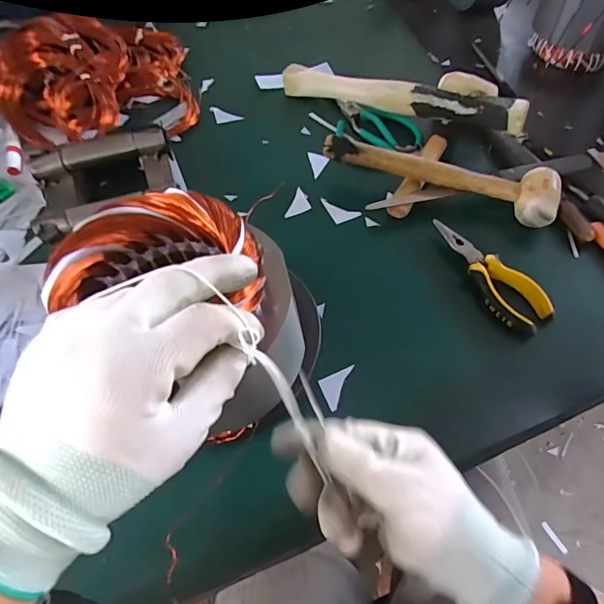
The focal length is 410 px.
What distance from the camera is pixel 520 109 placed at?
1.573 ft

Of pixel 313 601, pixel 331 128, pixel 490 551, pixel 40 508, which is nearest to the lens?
pixel 40 508

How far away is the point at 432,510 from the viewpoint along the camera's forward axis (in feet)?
0.704

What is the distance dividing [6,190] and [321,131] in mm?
382

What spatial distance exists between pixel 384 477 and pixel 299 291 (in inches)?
8.89

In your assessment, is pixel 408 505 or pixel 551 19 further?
pixel 551 19

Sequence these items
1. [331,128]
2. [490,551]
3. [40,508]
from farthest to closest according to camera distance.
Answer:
[331,128] → [490,551] → [40,508]

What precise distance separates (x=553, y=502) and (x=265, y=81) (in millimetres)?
1137

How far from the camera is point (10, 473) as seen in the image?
0.631ft

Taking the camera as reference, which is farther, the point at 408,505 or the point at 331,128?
the point at 331,128

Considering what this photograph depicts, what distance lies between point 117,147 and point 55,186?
8.0cm

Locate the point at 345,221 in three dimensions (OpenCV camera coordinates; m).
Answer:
(0.056, -0.090, 0.485)

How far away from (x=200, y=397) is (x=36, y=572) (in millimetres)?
100

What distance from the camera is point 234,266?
23.3 cm

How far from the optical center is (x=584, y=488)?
968 millimetres

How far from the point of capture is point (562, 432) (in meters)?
1.051

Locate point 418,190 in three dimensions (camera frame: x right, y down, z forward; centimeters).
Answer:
(14.3, -12.9, 48.4)

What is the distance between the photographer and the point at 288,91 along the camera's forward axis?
2.062 ft

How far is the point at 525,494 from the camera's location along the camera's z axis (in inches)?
38.35

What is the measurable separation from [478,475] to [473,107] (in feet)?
1.535

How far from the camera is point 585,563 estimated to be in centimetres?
87.4

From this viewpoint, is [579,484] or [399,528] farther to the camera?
[579,484]

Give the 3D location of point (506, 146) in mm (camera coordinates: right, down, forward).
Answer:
(268, -199, 518)
